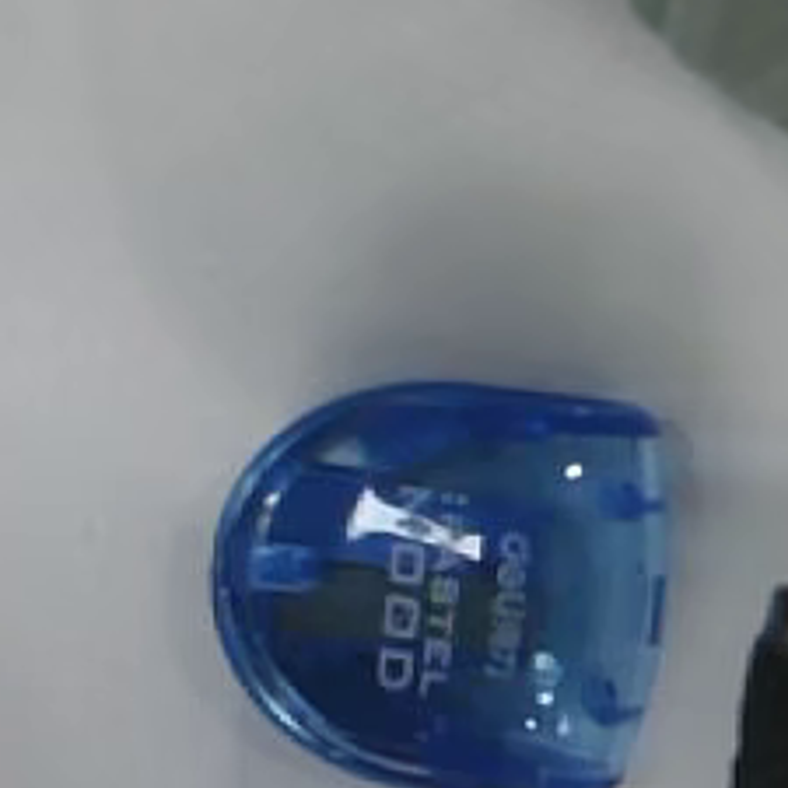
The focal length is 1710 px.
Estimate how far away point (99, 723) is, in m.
0.170
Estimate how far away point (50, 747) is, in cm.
17.1
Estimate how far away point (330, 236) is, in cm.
17.1
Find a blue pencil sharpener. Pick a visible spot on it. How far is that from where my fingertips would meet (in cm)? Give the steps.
Where the fingertips would meet: at (347, 645), depth ≈ 12.1 cm
Blue pencil sharpener: at (439, 579), depth ≈ 15.1 cm
Forward = object depth − fingertip depth = 15.1 − 12.1 = 3.0 cm
Right of the fingertips ≈ 0.8 cm
Down from the fingertips ≈ 0.1 cm
Straight-line distance = √(forward² + right² + down²) = √(3.0² + 0.8² + 0.1²) = 3.1 cm
